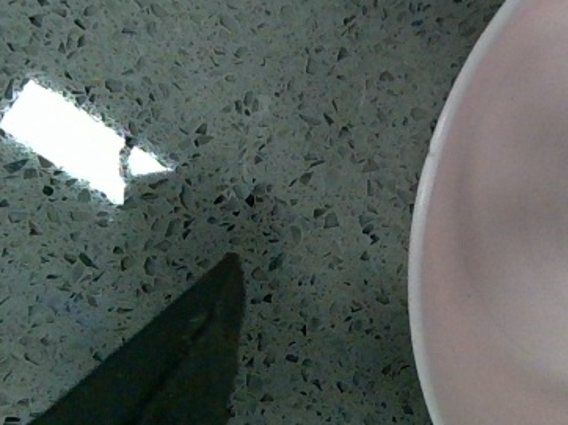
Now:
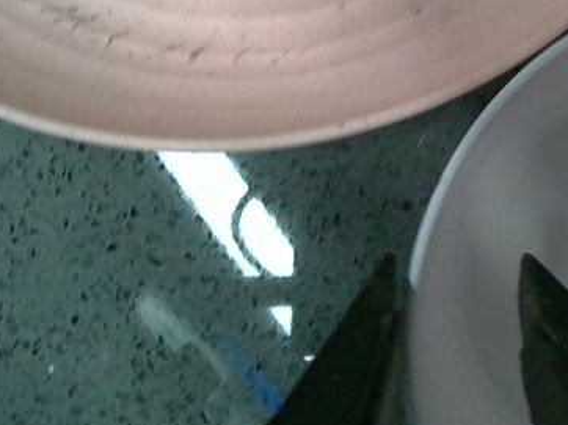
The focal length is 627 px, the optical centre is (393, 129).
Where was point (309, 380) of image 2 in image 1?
on the gripper
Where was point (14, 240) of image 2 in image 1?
out of view
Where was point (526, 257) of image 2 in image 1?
on the gripper
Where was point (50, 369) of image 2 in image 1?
out of view
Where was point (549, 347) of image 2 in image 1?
on the gripper
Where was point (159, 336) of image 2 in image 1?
out of view
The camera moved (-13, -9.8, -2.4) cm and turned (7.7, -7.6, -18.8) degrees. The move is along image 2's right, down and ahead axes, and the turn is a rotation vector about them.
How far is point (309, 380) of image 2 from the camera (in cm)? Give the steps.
In image 1: it moves with the camera, so can't triangulate
Depth by eye ≈ 7.2 cm
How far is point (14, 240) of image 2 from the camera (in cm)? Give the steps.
In image 1: out of view, so can't triangulate
Depth by eye ≈ 14.9 cm
